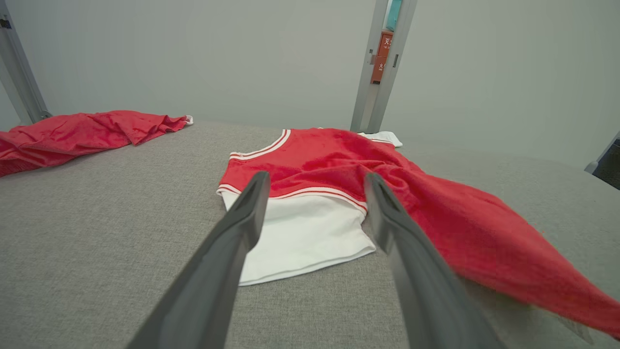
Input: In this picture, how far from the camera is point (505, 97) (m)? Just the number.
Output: 0.725
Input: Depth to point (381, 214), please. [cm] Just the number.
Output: 8.4
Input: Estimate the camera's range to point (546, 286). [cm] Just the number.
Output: 15.0
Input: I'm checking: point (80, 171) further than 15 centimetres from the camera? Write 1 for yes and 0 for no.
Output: 1
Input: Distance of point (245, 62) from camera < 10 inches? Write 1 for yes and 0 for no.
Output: 0
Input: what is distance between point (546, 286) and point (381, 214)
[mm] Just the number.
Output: 162
